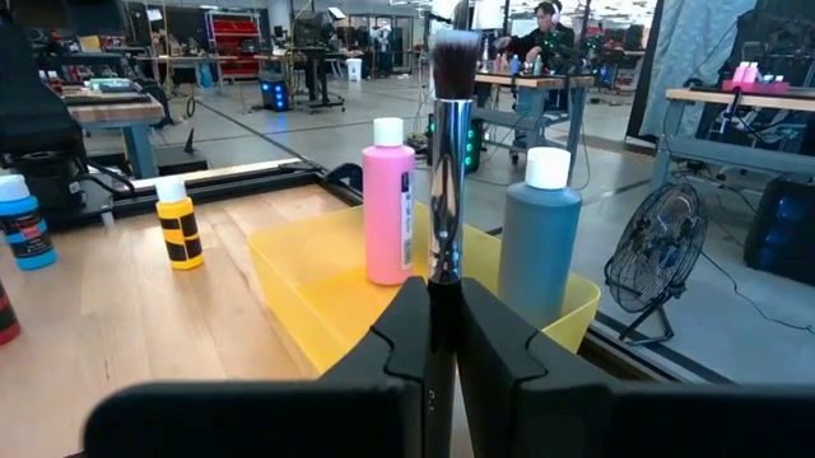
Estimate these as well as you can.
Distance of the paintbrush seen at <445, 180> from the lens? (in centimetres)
~9.3 centimetres

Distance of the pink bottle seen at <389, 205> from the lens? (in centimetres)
~38.2 centimetres

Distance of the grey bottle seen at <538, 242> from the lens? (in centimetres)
~22.8 centimetres

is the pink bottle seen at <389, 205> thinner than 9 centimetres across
yes

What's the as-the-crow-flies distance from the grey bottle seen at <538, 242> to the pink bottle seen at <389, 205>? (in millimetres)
~180 millimetres

